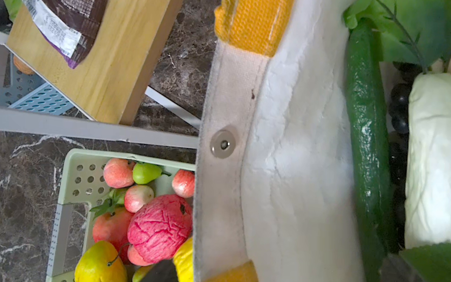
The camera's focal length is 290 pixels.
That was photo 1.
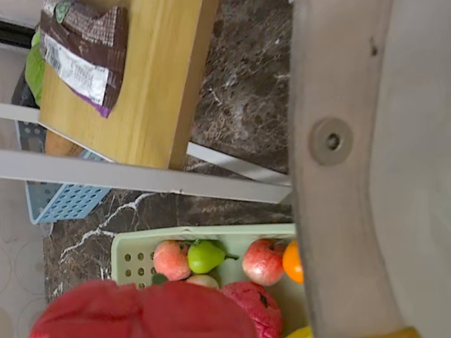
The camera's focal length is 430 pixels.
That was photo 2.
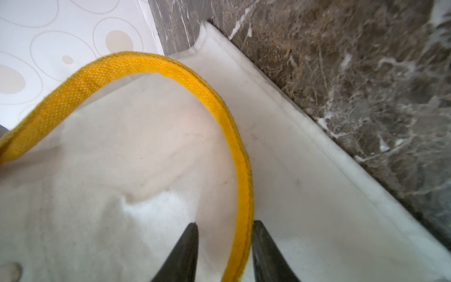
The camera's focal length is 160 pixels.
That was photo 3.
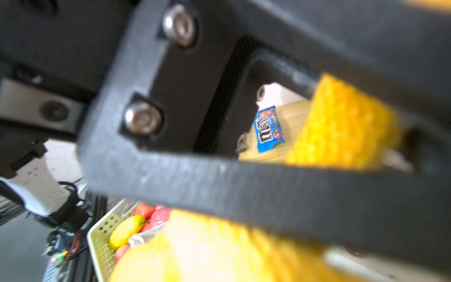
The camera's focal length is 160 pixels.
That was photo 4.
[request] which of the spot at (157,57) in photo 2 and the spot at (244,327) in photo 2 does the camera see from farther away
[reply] The spot at (157,57) in photo 2 is more distant.
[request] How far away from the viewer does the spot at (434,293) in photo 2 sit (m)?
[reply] I'd estimate 0.154 metres.
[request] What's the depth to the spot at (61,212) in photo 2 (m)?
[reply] I'd estimate 0.577 metres.
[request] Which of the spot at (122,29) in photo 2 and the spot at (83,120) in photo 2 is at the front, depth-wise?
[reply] The spot at (122,29) in photo 2 is closer to the camera.
